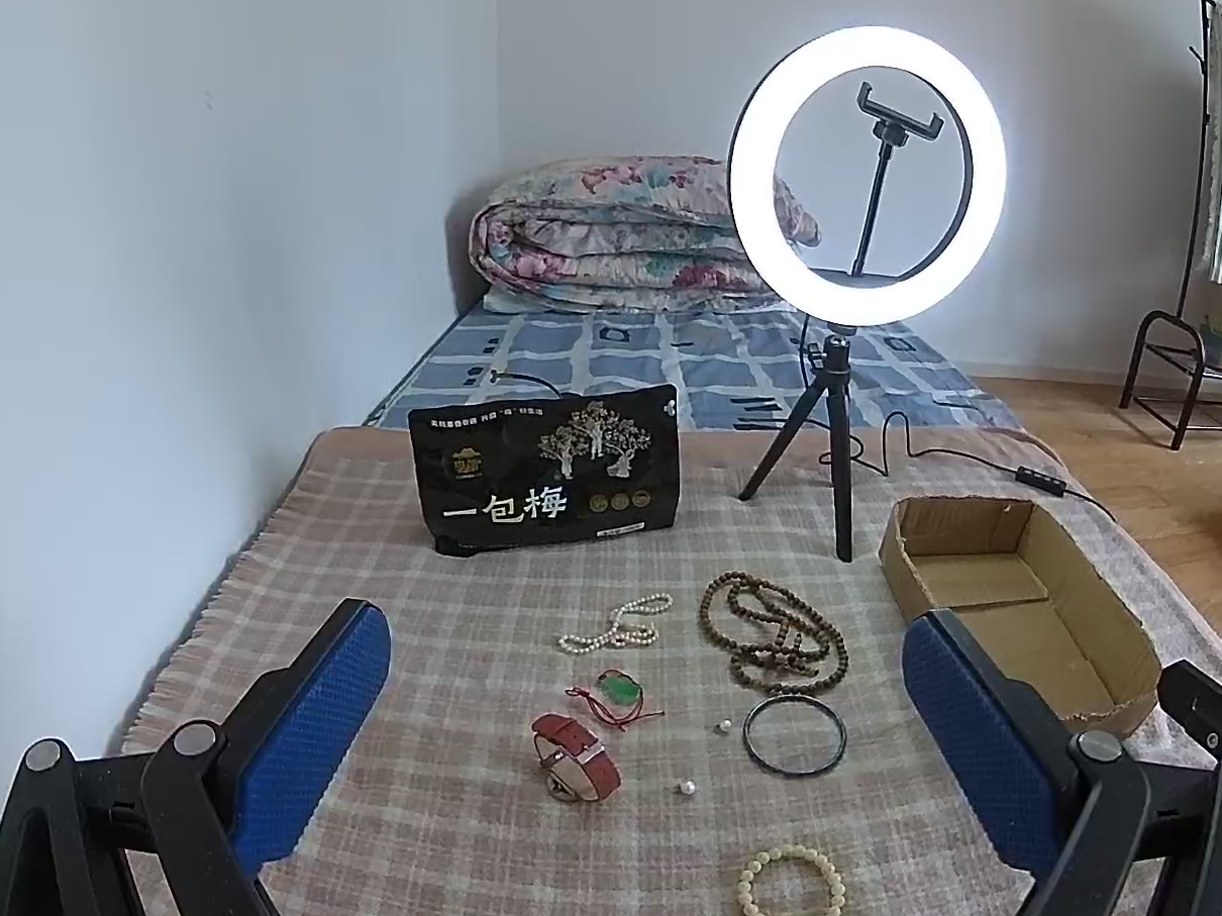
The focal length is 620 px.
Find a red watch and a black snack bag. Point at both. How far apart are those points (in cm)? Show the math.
Red watch: pixel (573, 758), depth ≈ 31.7 cm
Black snack bag: pixel (516, 472), depth ≈ 54.7 cm
Difference in the image plane ≈ 16.6 cm
Depth difference = 54.7 - 31.7 = 23.0 cm
Total distance = sqrt(difference in the image plane^2 + depth difference^2) = sqrt(16.6^2 + 23.0^2) = 28.4 cm
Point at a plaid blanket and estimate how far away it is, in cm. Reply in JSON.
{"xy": [448, 896], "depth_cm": 26.9}
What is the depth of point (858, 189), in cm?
170.2
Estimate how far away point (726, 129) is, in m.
1.628
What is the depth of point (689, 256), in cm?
131.9
